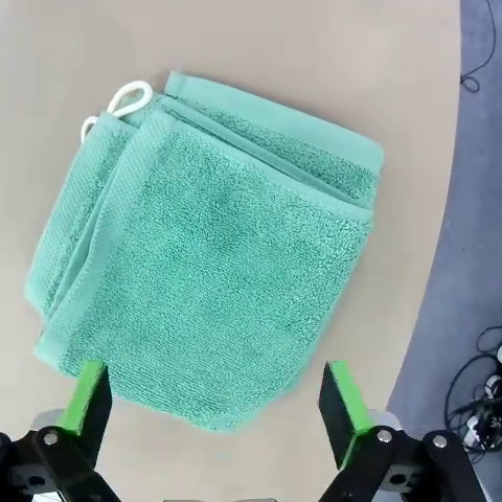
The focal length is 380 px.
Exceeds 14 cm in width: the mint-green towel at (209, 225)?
Yep.
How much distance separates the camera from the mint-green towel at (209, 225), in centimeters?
23.9
